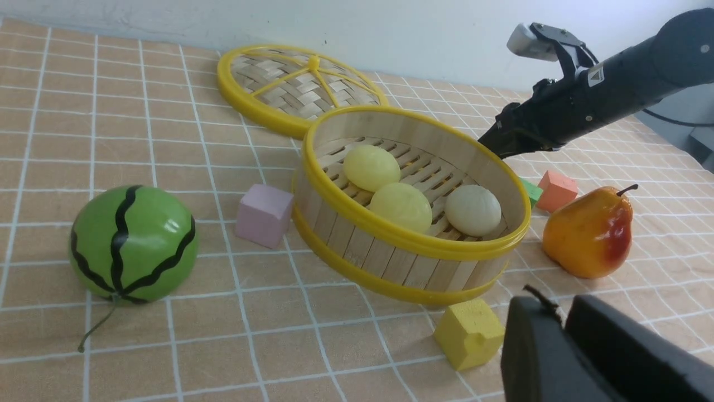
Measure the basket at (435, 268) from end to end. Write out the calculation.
Physical size ≈ 18.7 cm
Edge pixels: (302, 163), (512, 250)
Apparent size = sqrt((512 - 302)^2 + (250 - 163)^2) = 227 px
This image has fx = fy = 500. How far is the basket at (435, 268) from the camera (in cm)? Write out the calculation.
Depth = focal length * physical size / apparent size = 500 * 18.7 / 227 = 41.2 cm
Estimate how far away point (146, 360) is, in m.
0.305
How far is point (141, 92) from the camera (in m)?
0.545
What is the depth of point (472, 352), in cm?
36.1
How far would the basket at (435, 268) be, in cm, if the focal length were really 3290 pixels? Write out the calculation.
Depth = focal length * physical size / apparent size = 3290 * 18.7 / 227 = 271.0 cm
